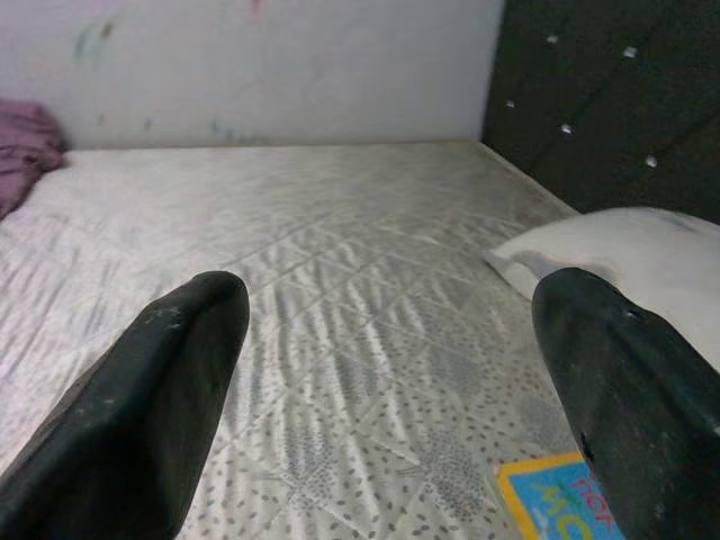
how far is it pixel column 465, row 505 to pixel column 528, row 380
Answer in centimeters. approx. 21.9 centimetres
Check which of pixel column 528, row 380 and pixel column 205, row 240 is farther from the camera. pixel column 205, row 240
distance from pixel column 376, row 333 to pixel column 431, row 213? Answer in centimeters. approx. 44.1 centimetres
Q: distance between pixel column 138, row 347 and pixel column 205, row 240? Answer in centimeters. approx. 86.6 centimetres
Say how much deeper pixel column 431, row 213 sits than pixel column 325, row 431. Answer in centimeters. approx. 50.2 centimetres
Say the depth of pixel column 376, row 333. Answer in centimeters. approx. 68.5 centimetres
